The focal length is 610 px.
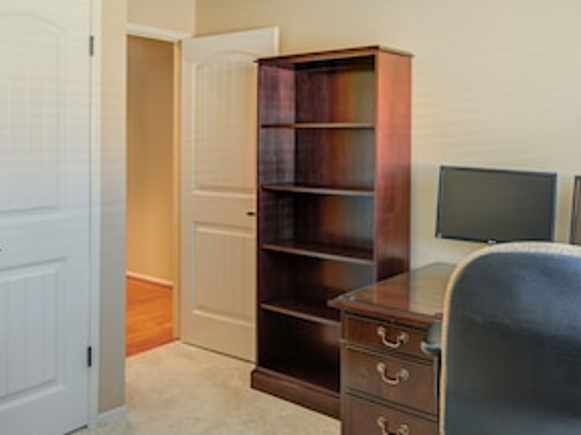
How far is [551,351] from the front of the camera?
4.74ft

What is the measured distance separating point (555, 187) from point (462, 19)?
0.97 m

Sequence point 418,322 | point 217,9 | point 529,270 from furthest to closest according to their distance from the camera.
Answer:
point 217,9
point 418,322
point 529,270

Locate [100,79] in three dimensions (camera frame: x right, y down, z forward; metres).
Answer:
(-0.93, -0.68, 2.97)

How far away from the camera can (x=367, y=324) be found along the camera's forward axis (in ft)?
8.01

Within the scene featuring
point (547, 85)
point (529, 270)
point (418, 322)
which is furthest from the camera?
point (547, 85)

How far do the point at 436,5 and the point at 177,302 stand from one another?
2.62m

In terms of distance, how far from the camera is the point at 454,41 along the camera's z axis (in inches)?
116

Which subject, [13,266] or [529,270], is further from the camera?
[13,266]

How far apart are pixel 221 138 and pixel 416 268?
1497mm

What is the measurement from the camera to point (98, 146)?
3012 millimetres

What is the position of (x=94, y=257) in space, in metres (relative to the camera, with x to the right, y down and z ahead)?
(-0.95, 0.18, 3.08)

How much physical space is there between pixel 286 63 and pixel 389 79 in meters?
0.69

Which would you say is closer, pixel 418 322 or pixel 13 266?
pixel 418 322

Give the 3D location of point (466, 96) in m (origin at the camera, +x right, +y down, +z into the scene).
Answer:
(0.88, -0.61, 2.94)

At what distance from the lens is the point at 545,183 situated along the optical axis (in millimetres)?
2568

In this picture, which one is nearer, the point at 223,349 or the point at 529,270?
the point at 529,270

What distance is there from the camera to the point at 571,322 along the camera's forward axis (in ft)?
4.61

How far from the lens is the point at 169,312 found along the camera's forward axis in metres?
5.05

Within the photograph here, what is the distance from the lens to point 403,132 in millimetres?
3114

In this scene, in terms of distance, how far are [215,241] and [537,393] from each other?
9.05ft

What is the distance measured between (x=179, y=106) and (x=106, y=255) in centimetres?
137

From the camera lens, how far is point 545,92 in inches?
106
